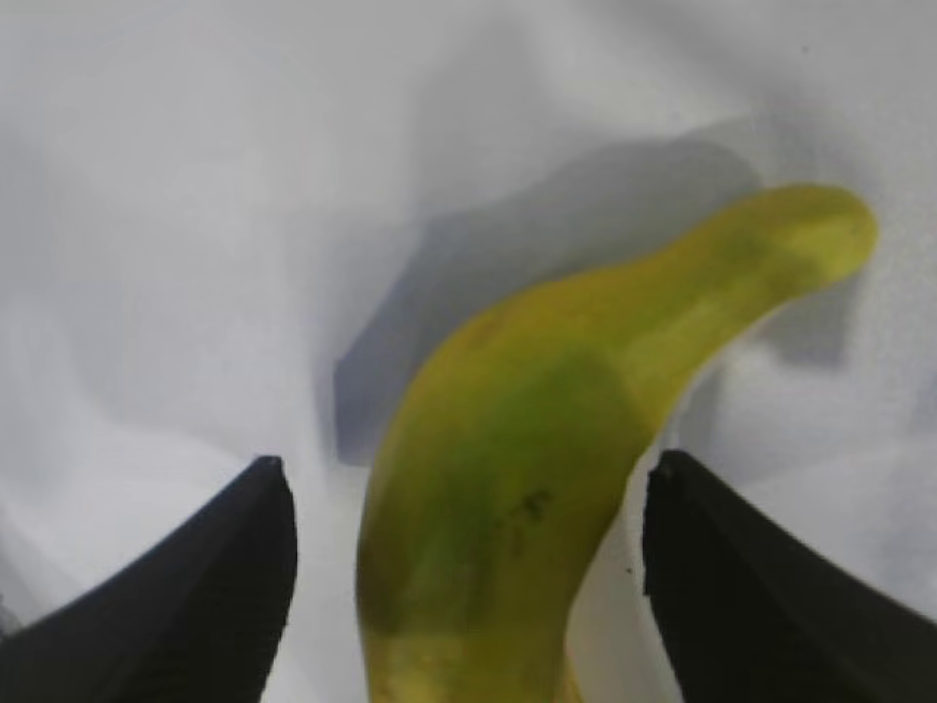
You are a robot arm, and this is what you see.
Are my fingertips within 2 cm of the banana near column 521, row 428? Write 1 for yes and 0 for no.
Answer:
0
